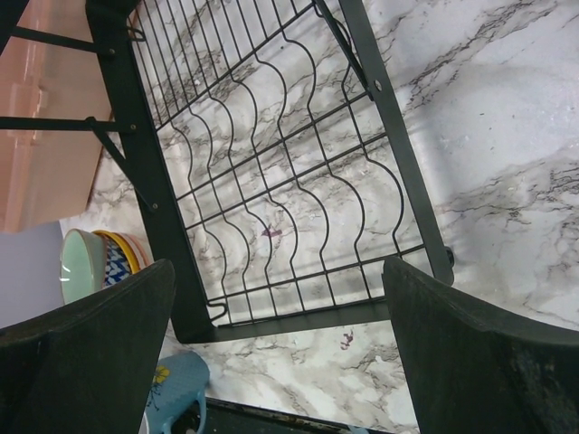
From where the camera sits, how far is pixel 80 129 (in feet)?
1.16

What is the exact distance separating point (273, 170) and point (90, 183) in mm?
370

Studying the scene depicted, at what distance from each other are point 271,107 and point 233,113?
2.09 inches

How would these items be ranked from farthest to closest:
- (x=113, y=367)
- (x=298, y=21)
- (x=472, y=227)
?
(x=298, y=21), (x=472, y=227), (x=113, y=367)

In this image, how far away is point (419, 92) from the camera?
0.28 m

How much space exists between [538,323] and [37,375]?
0.10 m

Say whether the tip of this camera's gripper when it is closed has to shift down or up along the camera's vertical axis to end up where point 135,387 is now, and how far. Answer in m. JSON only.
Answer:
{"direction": "down", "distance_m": 0.032}

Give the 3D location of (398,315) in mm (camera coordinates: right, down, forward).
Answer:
(38, 34, 125)

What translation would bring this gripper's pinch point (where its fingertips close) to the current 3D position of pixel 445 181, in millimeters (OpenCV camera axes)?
(125, -49, 125)

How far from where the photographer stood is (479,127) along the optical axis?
0.839ft

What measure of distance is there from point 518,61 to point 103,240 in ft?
1.44

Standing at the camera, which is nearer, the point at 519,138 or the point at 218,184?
the point at 519,138

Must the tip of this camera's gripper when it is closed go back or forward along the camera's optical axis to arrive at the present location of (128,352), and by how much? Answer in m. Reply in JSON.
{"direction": "back", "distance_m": 0.044}

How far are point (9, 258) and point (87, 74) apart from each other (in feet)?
1.43

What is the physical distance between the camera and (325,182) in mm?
335

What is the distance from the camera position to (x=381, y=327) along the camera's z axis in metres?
0.32

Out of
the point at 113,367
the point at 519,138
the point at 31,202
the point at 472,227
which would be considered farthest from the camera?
the point at 31,202

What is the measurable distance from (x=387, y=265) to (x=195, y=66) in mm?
366

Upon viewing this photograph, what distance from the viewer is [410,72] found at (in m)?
0.28

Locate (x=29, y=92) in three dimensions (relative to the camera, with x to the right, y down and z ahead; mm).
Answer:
(-311, -149, 415)

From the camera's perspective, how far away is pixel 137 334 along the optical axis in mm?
111

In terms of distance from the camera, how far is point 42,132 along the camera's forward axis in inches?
17.77

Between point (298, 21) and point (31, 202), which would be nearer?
point (298, 21)

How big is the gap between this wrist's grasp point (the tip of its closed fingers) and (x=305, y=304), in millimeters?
231

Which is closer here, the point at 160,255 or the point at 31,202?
the point at 160,255

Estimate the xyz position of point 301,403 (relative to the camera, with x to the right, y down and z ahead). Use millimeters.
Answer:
(11, 204, 390)

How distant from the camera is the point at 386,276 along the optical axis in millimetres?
141
